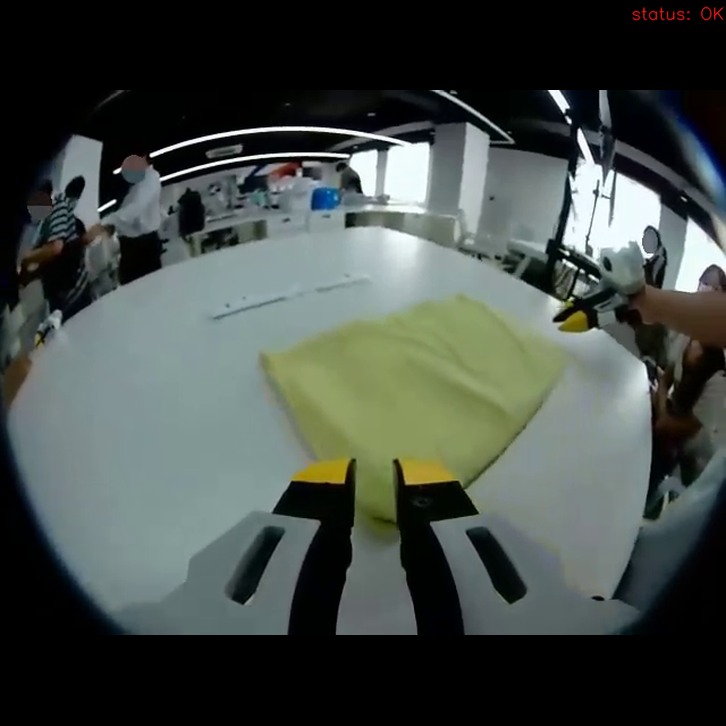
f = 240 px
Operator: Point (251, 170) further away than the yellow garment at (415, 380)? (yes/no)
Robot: yes
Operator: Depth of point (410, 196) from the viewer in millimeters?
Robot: About 4212 millimeters from the camera.
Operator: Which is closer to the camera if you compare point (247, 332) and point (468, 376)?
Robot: The closer one is point (468, 376).
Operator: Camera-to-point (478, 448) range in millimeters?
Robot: Its depth is about 171 millimeters.
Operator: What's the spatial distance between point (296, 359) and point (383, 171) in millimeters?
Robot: Around 5930 millimeters.
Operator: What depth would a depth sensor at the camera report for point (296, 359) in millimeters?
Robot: It's 241 millimeters away.
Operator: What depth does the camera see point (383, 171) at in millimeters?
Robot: It's about 4322 millimeters away.
